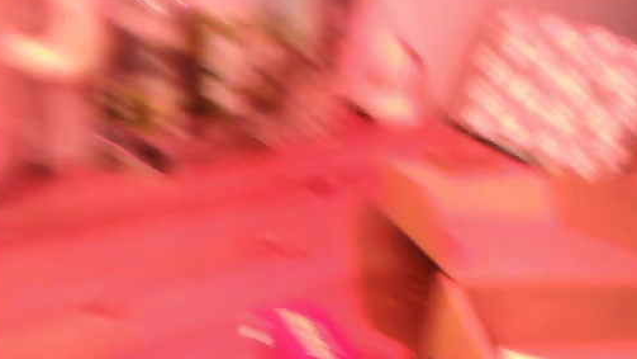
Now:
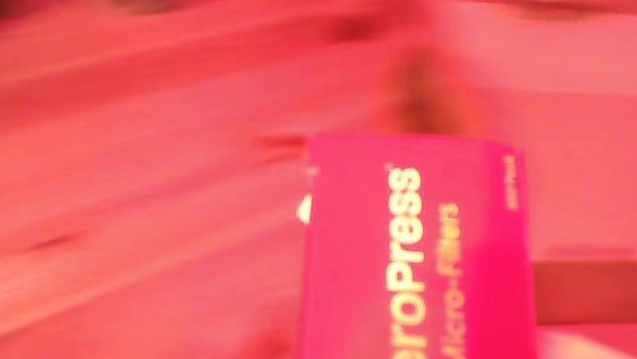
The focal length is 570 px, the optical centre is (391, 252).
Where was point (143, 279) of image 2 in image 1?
[172, 331]
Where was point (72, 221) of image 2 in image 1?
[109, 297]
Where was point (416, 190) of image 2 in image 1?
moved
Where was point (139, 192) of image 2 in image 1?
[162, 279]
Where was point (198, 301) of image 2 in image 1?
[219, 343]
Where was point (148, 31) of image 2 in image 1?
[156, 186]
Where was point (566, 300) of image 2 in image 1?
[505, 322]
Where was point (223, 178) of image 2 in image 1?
[228, 269]
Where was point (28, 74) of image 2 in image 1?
[60, 211]
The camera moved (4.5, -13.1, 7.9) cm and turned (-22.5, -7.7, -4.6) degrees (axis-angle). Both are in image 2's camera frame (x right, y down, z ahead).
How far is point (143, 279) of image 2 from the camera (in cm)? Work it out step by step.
Match in image 1: (172, 331)
Lens distortion: small
With the camera's turn undone = (172, 331) rotated by (22.5, 7.7, 4.6) degrees = (255, 90)
Parallax in y = 90 - 279 = -189 px
Pixels from centre = 90 - 252 = -162 px
Depth = (focal length · move down - pixels from centre · move ahead) / parallax = (570 · (-13.1) - (-162) · 7.9) / (-189) = (-7467 - (-1279.8)) / (-189) = -6187.2 / (-189) = 32.7 cm
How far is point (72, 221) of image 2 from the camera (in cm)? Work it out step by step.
Match in image 1: (109, 297)
Lens distortion: small
With the camera's turn undone = (109, 297) rotated by (22.5, 7.7, 4.6) degrees = (194, 50)
Parallax in y = 50 - 221 = -171 px
Pixels from centre = 50 - 252 = -202 px
Depth = (focal length · move down - pixels from centre · move ahead) / parallax = (570 · (-13.1) - (-202) · 7.9) / (-171) = (-7467 - (-1595.8)) / (-171) = -5871.2 / (-171) = 34.3 cm
